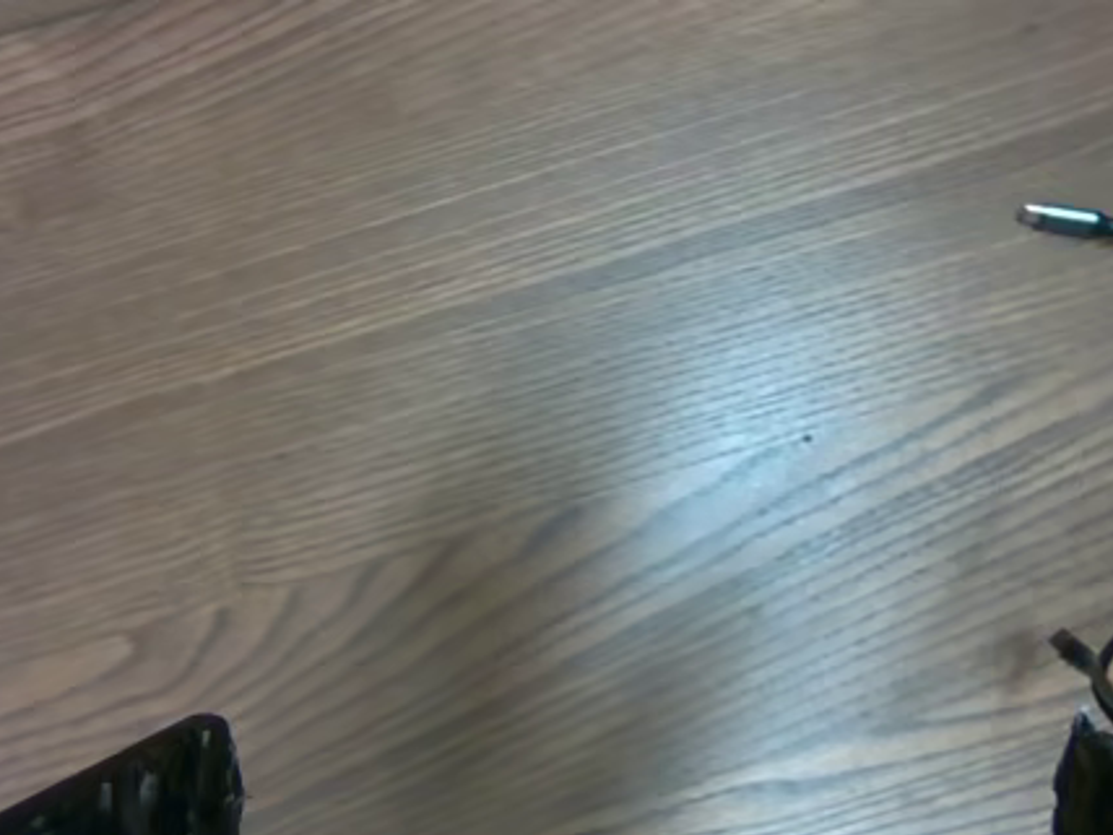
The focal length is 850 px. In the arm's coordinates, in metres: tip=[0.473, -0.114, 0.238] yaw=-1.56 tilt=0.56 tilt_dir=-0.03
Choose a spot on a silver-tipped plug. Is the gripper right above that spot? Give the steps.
Silver-tipped plug: pixel (1077, 222)
Spot straight below the gripper: (640, 614)
Offset right in the picture ≈ 0.180 m
Offset up in the picture ≈ 0.162 m
Picture right, in the arm's axes = (cos(yaw), sin(yaw)) = (cos(-1.56), sin(-1.56)) = (0.011, -1.000)
Picture up, in the arm's axes = (-sin(yaw), cos(yaw)) = (1.000, 0.011)
Move = offset right · picture right + offset up · picture up = 0.180 · (0.011, -1.000) + 0.162 · (1.000, 0.011) = (0.164, -0.178) m
Target = tip + move = (0.473, -0.114) + (0.164, -0.178) = (0.637, -0.292) m
Length of the move = √(0.164² + (-0.178)²) = 0.242 m
Lined up (within 0.02 m)? 0.242 ≥ 0.02, so no
